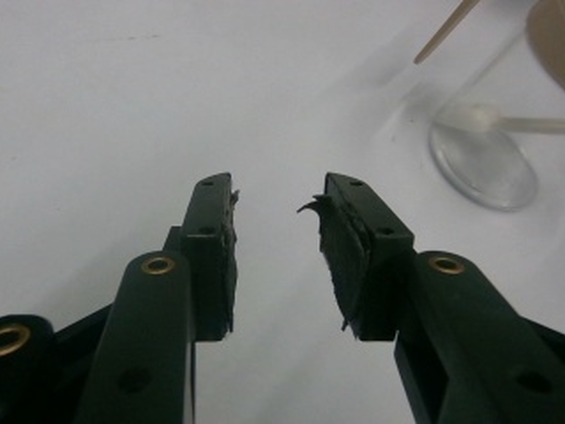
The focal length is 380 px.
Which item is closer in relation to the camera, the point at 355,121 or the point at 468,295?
the point at 468,295

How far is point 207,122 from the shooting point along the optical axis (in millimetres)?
205

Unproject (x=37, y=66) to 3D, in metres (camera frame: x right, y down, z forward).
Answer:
(-0.129, -0.077, 0.191)

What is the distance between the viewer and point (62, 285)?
14.7cm

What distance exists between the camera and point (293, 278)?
0.178 metres

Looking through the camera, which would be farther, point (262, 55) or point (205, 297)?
point (262, 55)

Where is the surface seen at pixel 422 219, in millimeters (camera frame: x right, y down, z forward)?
(76, 4, 216)

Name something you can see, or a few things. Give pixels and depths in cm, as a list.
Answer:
- cotton swab (486, 121): 21.1 cm

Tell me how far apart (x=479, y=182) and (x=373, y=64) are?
0.342ft

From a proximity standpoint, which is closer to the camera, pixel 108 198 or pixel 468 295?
pixel 468 295

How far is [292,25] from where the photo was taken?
0.262m

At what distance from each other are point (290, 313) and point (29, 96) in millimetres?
167

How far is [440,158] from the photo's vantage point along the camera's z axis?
0.239 metres

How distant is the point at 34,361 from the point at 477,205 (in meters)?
0.235

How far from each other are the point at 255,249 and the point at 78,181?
0.088 m

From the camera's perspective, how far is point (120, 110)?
0.633ft

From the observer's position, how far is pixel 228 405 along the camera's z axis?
145 mm

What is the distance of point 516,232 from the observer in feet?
0.757
